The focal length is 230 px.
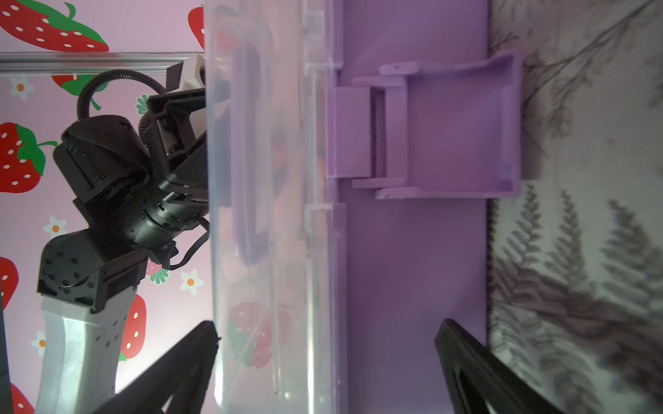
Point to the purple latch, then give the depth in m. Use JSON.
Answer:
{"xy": [451, 136], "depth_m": 0.094}

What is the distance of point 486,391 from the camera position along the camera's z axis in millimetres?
68

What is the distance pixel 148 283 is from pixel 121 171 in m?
0.519

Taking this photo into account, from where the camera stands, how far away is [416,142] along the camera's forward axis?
3.75 inches

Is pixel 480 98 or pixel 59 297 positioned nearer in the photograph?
pixel 480 98

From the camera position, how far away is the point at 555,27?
0.073 m

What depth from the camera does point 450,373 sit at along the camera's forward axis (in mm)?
86

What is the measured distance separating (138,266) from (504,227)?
337 mm

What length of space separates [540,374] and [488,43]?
0.119 m

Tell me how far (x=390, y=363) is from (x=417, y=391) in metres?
0.016

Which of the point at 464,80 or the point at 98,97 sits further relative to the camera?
the point at 98,97

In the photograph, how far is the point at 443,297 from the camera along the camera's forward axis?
101 mm

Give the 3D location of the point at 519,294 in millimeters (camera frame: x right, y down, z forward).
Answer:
(71, 32, 86)

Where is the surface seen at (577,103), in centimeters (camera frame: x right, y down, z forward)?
(7.3, -2.7, 6.7)

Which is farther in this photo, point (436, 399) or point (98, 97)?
point (98, 97)

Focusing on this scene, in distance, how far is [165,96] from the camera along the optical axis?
0.167m

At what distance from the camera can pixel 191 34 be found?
1.630ft

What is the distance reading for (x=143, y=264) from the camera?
0.891 feet
